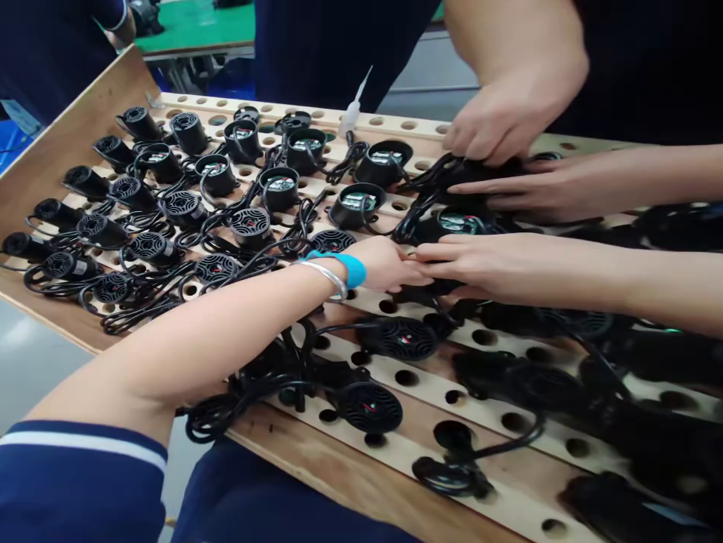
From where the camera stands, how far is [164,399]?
10.0 cm

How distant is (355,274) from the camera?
227 millimetres

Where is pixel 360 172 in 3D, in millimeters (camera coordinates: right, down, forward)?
(-2, -201, 418)

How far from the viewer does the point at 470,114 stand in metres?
0.36

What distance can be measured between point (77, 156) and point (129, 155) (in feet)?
0.39

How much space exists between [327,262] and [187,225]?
0.854 ft

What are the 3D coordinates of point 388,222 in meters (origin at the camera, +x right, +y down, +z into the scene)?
(0.035, -0.101, 0.438)

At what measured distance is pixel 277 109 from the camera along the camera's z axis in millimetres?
462

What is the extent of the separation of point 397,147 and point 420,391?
16.54 inches

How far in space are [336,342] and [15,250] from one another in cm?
54.4

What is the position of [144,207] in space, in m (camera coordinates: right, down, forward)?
(-0.345, -0.156, 0.302)

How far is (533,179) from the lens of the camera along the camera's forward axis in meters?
0.38

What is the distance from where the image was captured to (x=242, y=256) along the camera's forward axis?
0.31m

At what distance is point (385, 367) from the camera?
35.5 cm

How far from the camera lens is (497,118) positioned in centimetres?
34.8

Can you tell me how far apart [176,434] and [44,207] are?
1.621 ft

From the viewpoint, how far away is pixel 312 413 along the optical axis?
1.008 feet

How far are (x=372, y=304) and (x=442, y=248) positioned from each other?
0.445 feet
